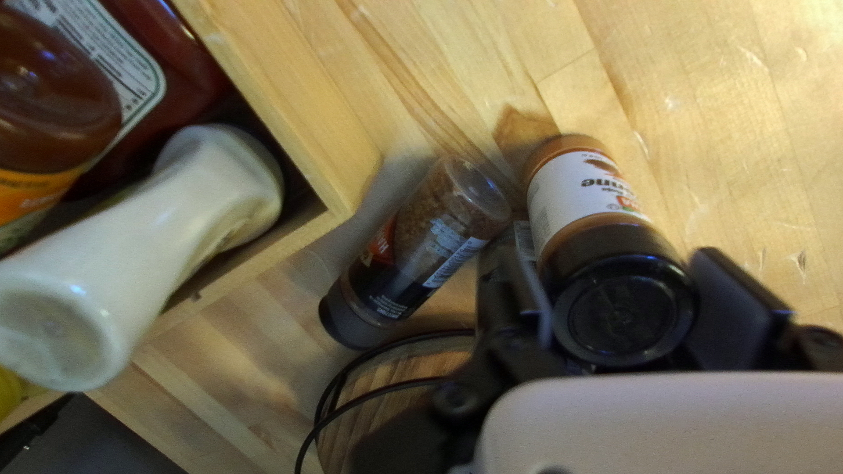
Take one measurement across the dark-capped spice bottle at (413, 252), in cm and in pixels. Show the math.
True span ≈ 4.0 cm
Edges: (383, 227), (447, 280)
Span in the image = √((447 − 383)² + (280 − 227)²) = 83 px
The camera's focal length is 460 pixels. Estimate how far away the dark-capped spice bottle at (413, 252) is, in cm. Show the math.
Depth = focal length × true span ÷ span in the image = 460 × 4.0 ÷ 83 = 22.2 cm
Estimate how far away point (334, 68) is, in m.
0.215
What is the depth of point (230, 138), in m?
0.174
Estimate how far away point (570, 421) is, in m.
0.074
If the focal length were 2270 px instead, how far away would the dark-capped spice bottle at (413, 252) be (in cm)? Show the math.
Depth = focal length × true span ÷ span in the image = 2270 × 4.0 ÷ 83 = 109.4 cm
